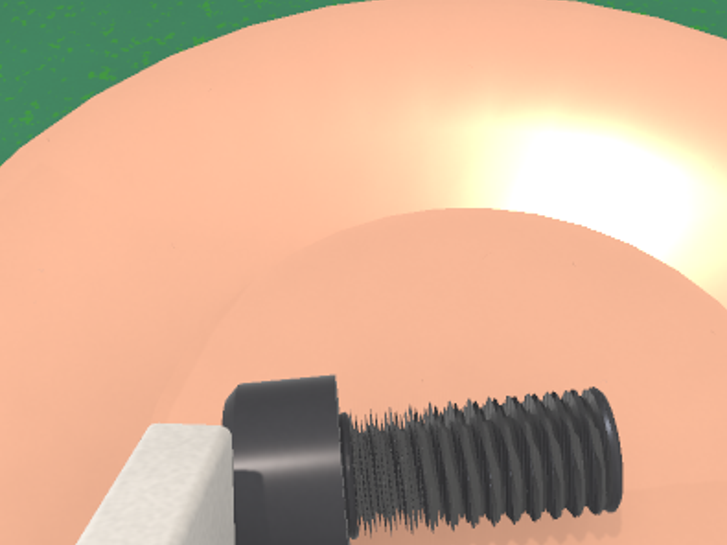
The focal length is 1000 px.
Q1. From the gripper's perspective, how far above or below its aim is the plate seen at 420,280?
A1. up 8 mm

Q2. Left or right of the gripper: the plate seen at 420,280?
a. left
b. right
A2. a.

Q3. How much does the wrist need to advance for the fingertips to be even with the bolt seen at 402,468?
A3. 15 mm

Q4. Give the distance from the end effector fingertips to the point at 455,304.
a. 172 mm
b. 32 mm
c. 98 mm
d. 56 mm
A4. d.

